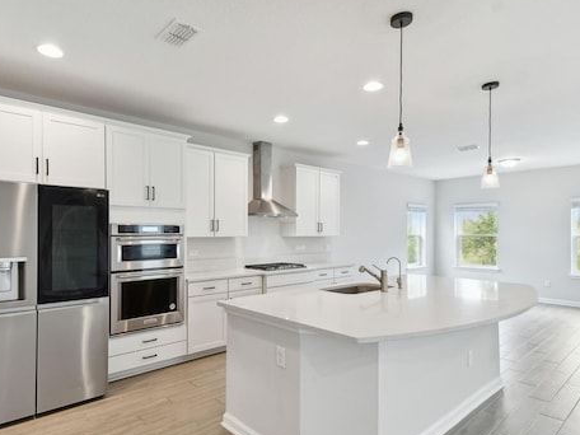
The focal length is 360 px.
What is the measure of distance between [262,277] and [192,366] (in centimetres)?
131

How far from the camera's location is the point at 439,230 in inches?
354

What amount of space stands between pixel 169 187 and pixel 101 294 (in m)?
1.26

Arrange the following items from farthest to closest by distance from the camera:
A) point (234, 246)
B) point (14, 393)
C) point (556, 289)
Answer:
1. point (556, 289)
2. point (234, 246)
3. point (14, 393)

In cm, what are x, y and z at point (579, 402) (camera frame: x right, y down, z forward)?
(235, 152, 308)

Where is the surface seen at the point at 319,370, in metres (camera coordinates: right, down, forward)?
(0.16, 0.88, 2.05)

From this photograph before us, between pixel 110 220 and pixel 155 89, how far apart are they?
1257 millimetres

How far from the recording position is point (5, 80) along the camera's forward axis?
2.92 meters

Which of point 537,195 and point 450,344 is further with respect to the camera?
point 537,195

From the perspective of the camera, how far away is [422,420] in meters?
2.36

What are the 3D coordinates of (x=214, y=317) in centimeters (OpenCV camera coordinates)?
(-86, 113, 399)

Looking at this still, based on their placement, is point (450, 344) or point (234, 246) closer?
point (450, 344)

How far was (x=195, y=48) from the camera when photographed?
253cm

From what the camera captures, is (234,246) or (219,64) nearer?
(219,64)

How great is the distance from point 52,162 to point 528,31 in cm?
357

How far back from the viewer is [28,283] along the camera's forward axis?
2.59m

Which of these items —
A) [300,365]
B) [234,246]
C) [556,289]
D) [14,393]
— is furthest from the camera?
[556,289]

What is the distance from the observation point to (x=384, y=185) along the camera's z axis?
7.59 m

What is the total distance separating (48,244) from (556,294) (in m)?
8.37

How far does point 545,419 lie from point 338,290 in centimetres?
176

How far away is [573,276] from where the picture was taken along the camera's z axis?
23.1 feet

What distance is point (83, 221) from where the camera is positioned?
2912mm

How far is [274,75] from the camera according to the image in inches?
118
